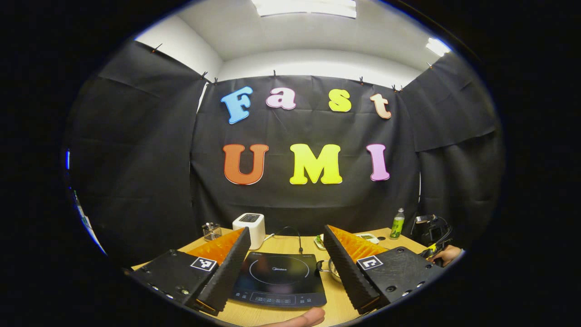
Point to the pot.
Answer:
(333, 269)

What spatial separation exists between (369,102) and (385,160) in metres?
0.584

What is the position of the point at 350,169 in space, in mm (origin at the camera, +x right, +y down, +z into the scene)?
(422, 28, 931)

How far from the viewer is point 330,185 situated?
36.33 inches

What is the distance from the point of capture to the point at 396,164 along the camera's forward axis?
908mm

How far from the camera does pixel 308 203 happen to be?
90.7 centimetres

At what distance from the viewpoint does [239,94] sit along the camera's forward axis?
1058 millimetres

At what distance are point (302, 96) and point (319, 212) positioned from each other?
3.285 ft

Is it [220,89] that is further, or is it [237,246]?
[220,89]

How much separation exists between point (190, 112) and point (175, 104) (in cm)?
16.7

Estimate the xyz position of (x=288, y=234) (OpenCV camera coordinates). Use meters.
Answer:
(-0.001, 0.521, 0.866)

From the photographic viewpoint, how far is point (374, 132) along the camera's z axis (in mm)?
968

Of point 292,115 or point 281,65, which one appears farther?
point 281,65

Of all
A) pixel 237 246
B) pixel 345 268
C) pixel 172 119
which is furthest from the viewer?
pixel 172 119

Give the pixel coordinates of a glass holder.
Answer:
[211, 230]

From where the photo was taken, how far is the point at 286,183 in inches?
36.98

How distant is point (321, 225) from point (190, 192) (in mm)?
951

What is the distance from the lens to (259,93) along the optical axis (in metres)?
1.062

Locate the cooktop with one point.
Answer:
(278,277)

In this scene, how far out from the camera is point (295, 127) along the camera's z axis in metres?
1.013
